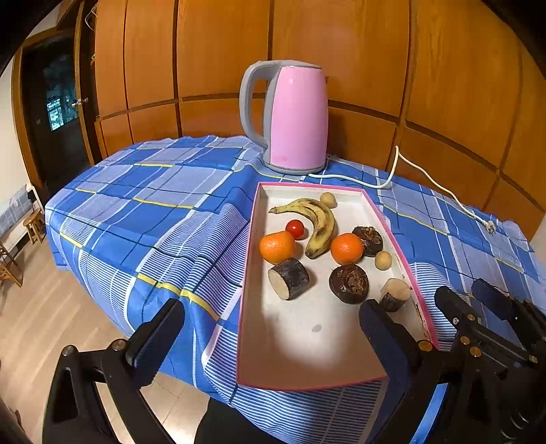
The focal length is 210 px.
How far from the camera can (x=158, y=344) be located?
75 mm

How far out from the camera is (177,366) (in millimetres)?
165

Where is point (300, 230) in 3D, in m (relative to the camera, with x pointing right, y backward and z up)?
(0.038, -0.269, 0.010)

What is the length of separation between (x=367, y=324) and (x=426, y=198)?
1.593 feet

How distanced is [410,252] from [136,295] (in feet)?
1.18

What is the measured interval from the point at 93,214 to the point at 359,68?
71.7 centimetres

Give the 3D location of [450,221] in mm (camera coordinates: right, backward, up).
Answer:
(412, -350, 38)

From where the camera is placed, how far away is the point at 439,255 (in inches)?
10.91

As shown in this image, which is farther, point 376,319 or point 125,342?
point 376,319

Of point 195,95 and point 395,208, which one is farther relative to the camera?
point 195,95

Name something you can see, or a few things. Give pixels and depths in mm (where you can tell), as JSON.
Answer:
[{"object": "cherry tomato", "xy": [295, 229]}, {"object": "pink-rimmed white box", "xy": [300, 342], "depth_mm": 177}, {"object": "pink electric kettle", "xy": [290, 115], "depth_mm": 353}, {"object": "banana", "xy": [317, 222], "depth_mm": 275}]

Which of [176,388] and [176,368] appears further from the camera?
[176,388]

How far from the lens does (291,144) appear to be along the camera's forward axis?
1.280 ft

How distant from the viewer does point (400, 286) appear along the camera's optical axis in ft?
0.64

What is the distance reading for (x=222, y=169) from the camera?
0.45m

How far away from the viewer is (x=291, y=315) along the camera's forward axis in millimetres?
197

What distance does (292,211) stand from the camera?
1.057ft

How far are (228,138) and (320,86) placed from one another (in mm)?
389
